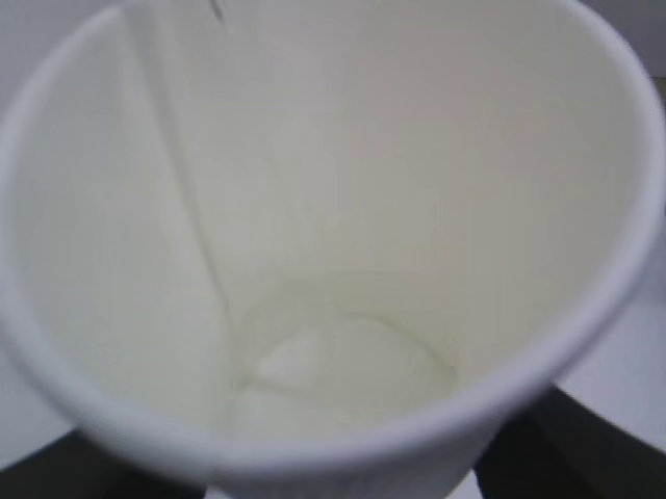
Query: What is the Euclidean distance between the surface at [53, 426] and the surface at [11, 383]?
a) 32 millimeters
b) 49 millimeters
Result: b) 49 millimeters
Query: between the surface at [660, 436] and the surface at [11, 383] which is further from camera
a) the surface at [11, 383]
b) the surface at [660, 436]
Result: a) the surface at [11, 383]
Query: I'd like the distance from the camera to the surface at [644, 396].
a) 271 millimeters
b) 406 millimeters
Result: a) 271 millimeters
